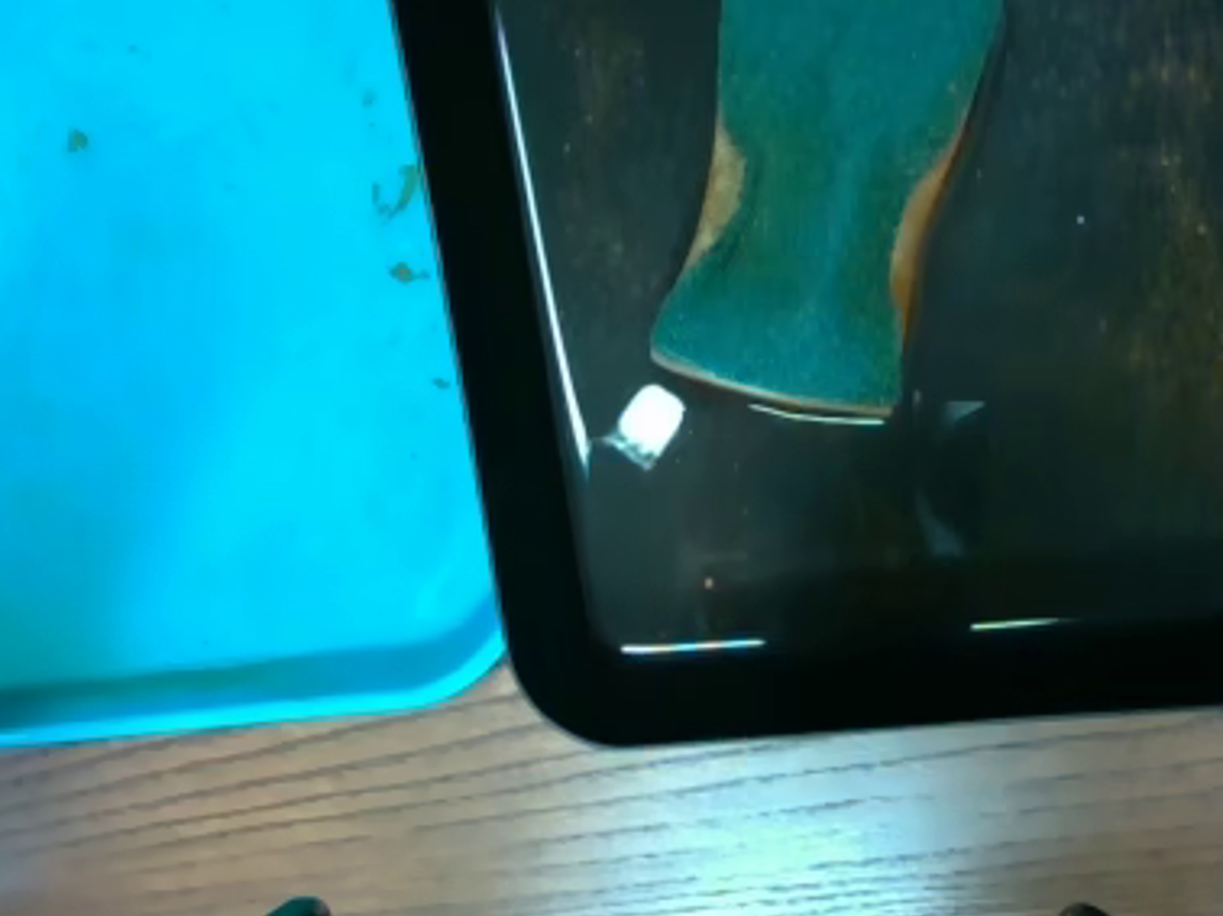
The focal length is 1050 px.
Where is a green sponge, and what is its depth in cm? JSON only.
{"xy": [829, 192], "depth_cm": 21.8}
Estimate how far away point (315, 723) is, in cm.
29.9
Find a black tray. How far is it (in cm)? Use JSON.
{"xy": [959, 674], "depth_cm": 25.4}
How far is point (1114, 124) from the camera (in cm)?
22.9
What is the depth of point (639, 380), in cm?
25.9
